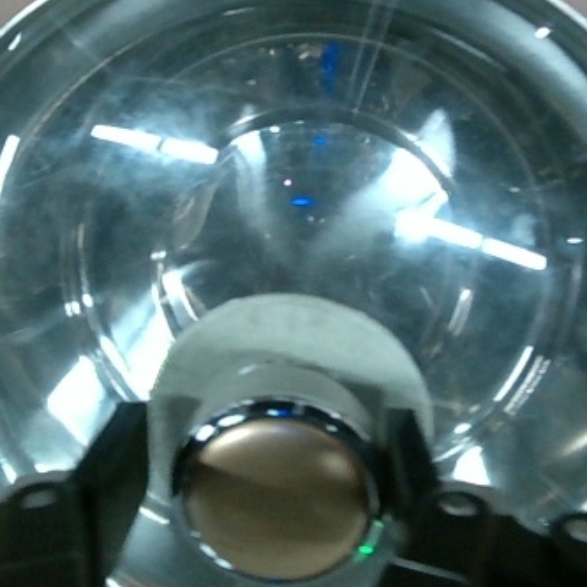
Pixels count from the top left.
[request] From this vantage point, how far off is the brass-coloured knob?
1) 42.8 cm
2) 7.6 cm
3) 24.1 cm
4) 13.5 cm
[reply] 4
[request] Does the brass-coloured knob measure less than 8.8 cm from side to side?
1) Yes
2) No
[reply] 1
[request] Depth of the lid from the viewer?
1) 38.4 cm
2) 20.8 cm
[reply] 2
